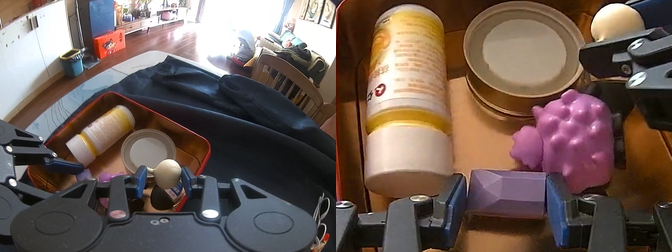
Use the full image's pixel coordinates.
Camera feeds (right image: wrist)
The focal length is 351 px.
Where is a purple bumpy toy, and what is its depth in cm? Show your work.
Location: (571, 144)
Endpoints: (534, 121), (614, 159)
Span in pixels = √((614 - 534)² + (159 - 121)²) = 89 px
True span ≈ 4.5 cm
Distance from the camera = focal length · true span / span in pixels = 351 · 4.5 / 89 = 17.7 cm
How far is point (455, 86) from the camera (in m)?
0.222
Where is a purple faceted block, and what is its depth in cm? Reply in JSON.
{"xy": [505, 192], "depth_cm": 14.5}
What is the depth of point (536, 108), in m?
0.179
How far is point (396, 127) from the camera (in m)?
0.157
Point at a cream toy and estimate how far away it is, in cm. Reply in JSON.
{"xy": [615, 20], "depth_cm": 17.1}
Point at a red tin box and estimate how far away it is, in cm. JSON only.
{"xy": [337, 48], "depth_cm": 17.0}
